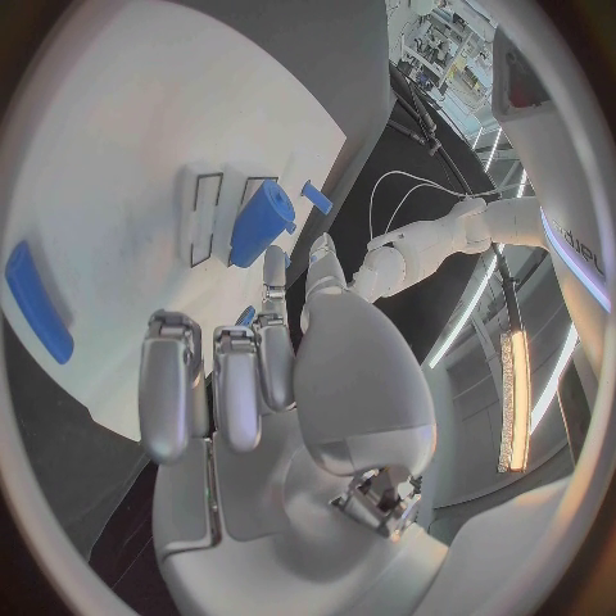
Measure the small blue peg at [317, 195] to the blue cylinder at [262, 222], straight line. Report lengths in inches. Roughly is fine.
5 in.
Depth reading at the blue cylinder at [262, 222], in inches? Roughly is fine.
5 in.
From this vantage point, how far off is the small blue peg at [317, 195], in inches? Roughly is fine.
8 in.
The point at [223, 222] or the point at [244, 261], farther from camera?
The point at [244, 261].
